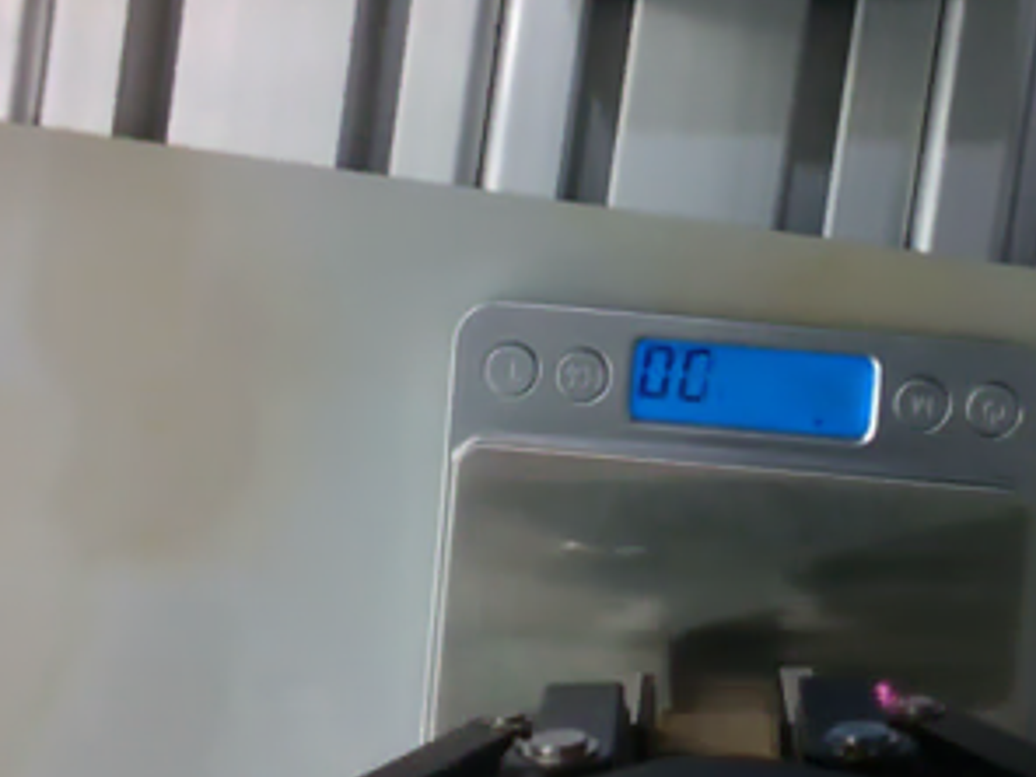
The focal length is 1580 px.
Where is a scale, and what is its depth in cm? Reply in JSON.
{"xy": [747, 488], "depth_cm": 26.9}
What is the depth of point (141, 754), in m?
0.282
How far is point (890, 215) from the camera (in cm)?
28.3
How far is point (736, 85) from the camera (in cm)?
28.1
